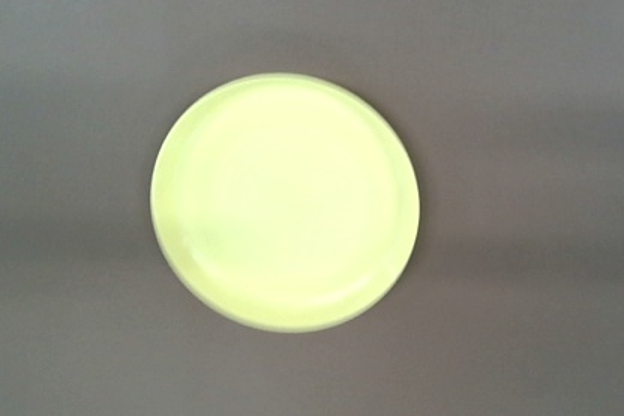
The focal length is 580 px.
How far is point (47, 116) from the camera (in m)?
0.39
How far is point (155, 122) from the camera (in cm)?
39.6
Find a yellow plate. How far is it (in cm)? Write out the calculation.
Location: (287, 191)
Edge pixels: (152, 202), (417, 202)
Span in the image = 417 - 152 = 265 px
Real span ≈ 18.4 cm
Distance from the camera = focal length × real span / span in the image = 580 × 18.4 / 265 = 40.3 cm
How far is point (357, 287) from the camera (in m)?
0.43
